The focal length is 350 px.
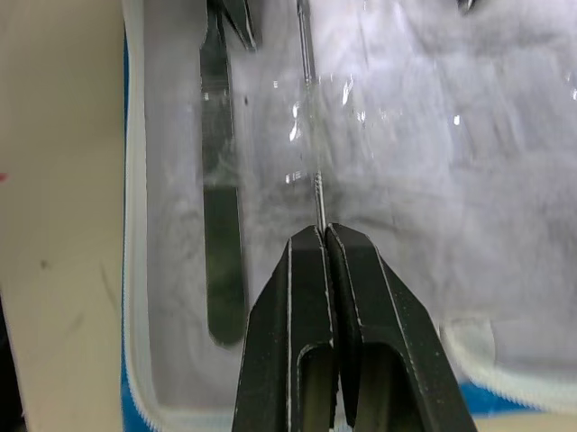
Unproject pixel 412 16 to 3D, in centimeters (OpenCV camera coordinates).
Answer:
(4.1, -6.6, 11.6)

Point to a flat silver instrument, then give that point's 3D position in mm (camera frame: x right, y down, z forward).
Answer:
[221, 234], at (-20, 6, 105)

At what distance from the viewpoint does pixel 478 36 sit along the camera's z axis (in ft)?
0.371

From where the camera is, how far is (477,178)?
103 millimetres

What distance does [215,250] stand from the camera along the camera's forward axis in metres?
0.104

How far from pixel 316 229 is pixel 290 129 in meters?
0.033

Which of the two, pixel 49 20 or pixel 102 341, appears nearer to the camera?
pixel 102 341

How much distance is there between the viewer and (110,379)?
102 millimetres

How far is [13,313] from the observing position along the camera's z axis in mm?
108

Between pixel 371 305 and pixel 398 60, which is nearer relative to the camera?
pixel 371 305

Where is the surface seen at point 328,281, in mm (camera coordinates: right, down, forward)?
(8, 13, 70)

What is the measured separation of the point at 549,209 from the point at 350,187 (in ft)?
0.188

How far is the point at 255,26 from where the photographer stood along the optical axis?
118mm

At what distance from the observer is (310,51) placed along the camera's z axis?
115mm

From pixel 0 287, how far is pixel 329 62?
0.416 feet

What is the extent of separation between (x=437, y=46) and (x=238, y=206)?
83 mm

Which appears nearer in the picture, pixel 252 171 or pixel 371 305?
pixel 371 305

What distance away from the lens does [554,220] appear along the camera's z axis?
0.100 metres
